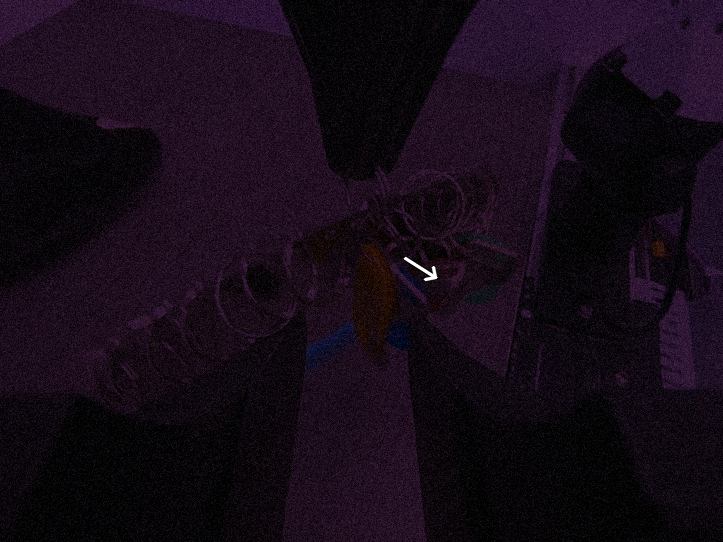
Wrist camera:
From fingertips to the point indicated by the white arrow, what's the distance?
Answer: 0.033 meters
